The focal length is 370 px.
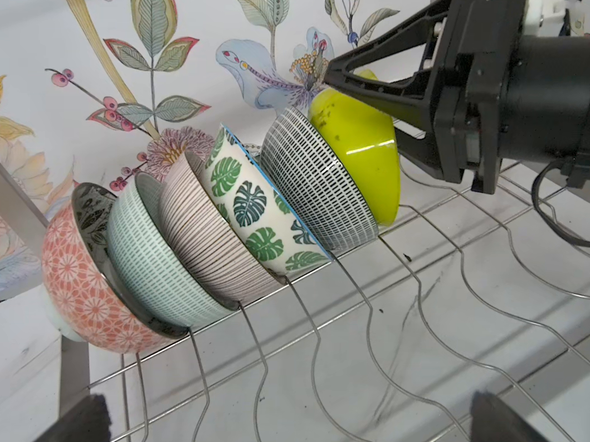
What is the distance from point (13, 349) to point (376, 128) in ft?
1.180

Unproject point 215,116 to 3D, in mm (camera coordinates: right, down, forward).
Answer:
(-94, -117, 438)

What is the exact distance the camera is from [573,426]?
22.0 cm

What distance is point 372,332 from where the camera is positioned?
282 mm

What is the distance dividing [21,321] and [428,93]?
39.9cm

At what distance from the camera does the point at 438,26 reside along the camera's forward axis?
0.616ft

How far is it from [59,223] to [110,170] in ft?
0.728

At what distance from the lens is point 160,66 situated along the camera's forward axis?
1.263ft

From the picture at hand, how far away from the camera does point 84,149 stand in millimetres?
394

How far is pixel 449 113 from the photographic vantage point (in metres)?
0.180

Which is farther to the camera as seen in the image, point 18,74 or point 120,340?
point 18,74

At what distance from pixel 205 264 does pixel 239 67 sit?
0.891 feet

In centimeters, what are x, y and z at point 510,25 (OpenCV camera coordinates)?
(9.2, -7.8, 15.8)

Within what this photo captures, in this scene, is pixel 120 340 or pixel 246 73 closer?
pixel 120 340

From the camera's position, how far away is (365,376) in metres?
0.261

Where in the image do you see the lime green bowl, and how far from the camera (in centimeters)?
(361, 157), 24.3 centimeters

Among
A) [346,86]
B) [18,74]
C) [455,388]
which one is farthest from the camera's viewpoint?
[18,74]

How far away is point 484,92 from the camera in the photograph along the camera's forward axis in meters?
0.154
